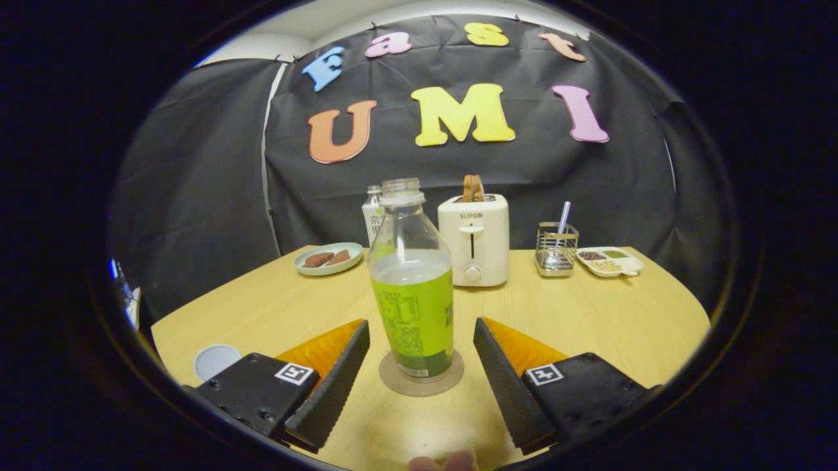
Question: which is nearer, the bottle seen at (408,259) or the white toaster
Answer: The bottle.

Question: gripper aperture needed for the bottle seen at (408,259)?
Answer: 5.8 cm.

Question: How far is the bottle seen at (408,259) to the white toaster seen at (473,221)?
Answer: 24.6 cm.

